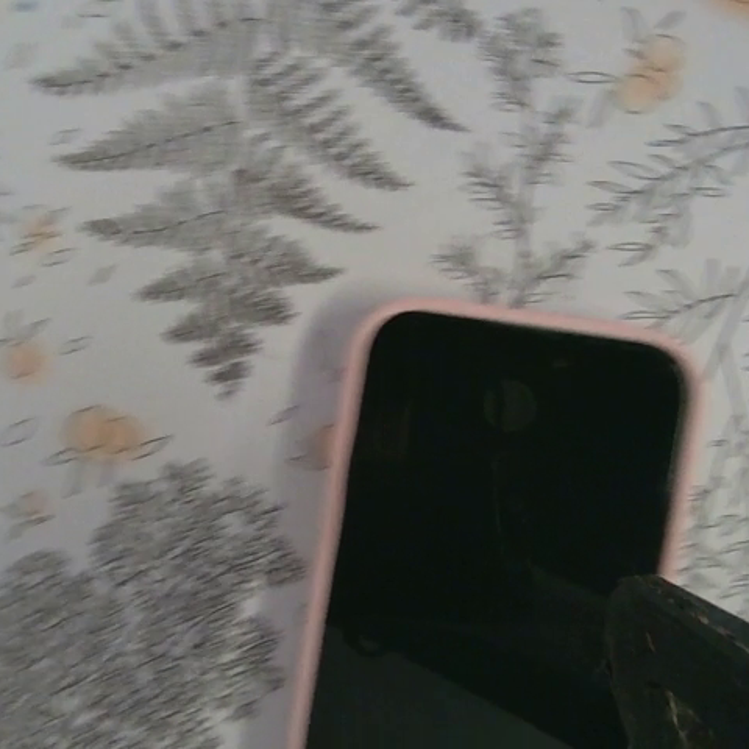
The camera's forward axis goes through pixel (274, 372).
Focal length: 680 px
1. the fingertips are the origin. camera axes are x right, y down, z forward. where is the phone, in inches?
[2.0, -0.2, 2.1]
